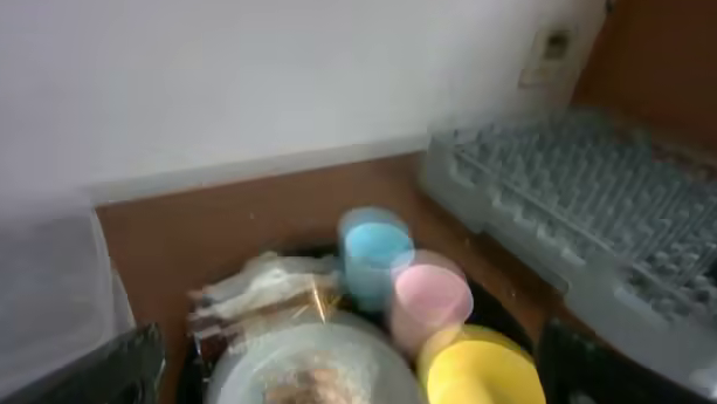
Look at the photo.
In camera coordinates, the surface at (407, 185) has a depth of 720 mm.
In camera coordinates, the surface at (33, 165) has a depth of 494 mm.
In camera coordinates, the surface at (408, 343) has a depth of 376 mm.
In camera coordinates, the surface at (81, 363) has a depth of 69 mm.
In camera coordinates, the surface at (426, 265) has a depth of 407 mm.
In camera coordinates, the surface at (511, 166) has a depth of 673 mm.
